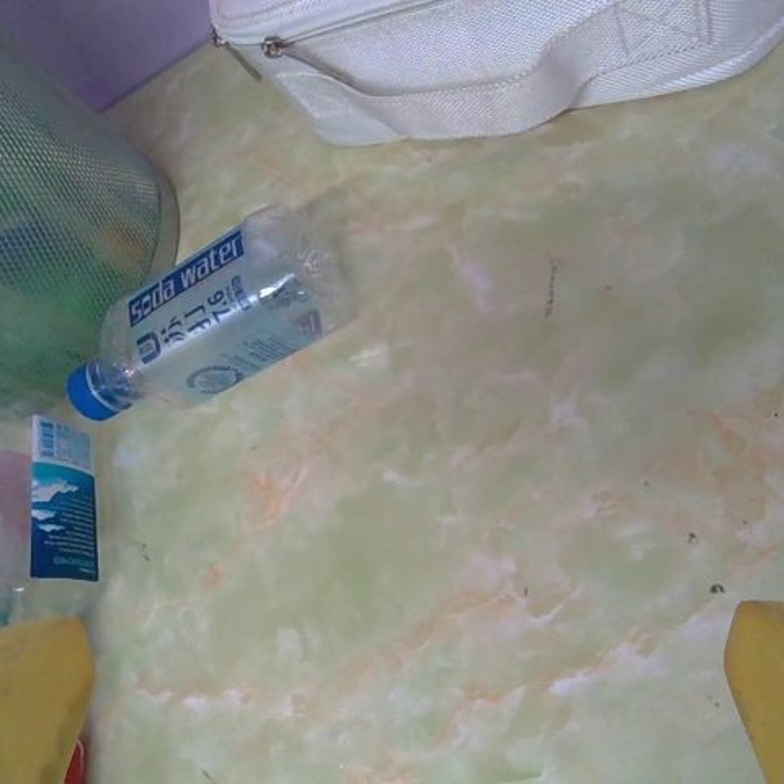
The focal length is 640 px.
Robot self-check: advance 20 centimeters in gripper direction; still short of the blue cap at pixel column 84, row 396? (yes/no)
Yes
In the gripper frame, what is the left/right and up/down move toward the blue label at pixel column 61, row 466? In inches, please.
left 7.3, down 4.3
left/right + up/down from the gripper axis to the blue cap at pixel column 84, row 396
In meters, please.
left 0.170, down 0.073
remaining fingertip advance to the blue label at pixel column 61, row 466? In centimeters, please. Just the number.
22.8
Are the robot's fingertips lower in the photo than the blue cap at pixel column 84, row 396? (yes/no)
Yes
